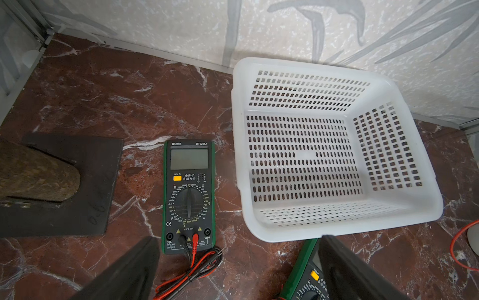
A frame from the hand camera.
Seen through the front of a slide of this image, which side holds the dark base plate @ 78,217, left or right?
left
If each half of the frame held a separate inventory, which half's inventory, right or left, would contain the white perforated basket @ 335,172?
right
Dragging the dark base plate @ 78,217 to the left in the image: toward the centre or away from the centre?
away from the centre
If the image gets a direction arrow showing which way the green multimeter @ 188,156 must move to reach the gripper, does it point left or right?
right
